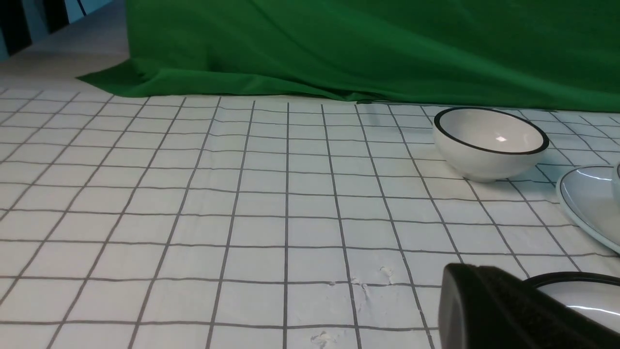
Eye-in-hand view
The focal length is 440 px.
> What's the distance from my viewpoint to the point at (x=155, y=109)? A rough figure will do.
0.56 metres
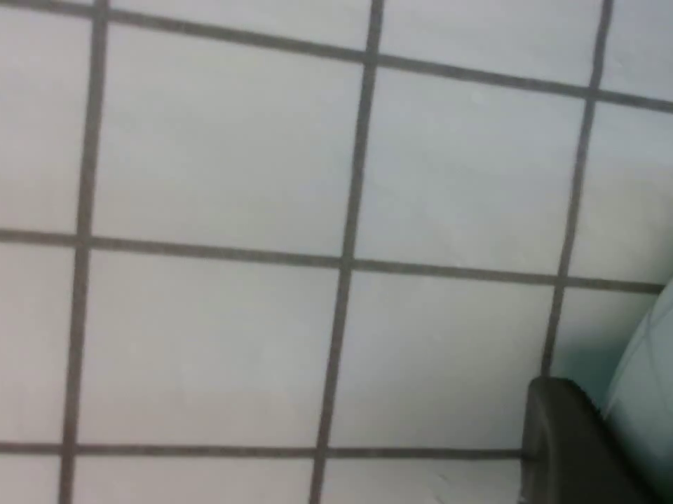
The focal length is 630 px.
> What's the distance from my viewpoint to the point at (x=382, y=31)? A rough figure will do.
0.11 metres
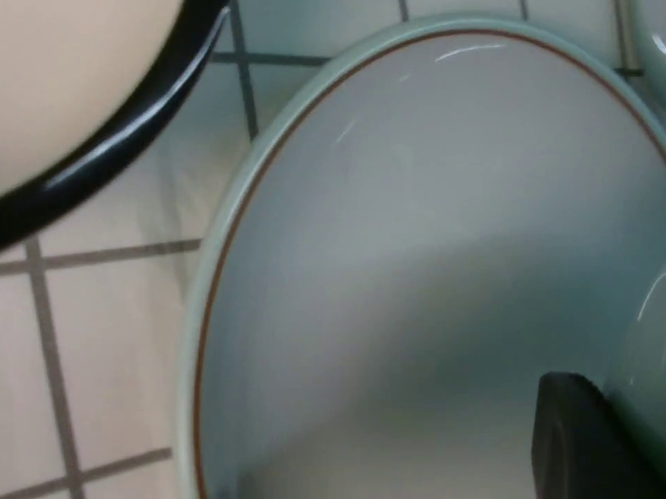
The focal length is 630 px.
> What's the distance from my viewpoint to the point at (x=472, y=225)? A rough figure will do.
0.16 metres
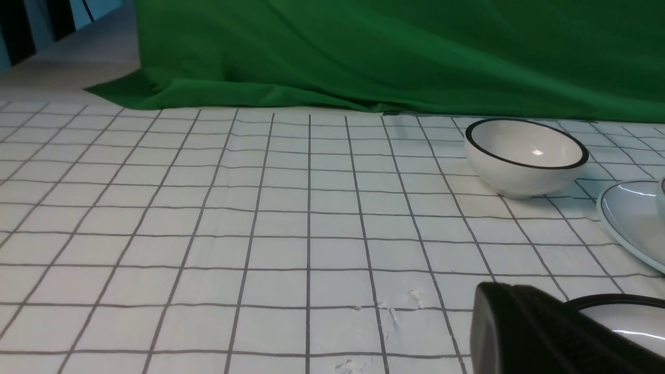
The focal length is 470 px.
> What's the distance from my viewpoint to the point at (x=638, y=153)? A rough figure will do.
0.57 metres
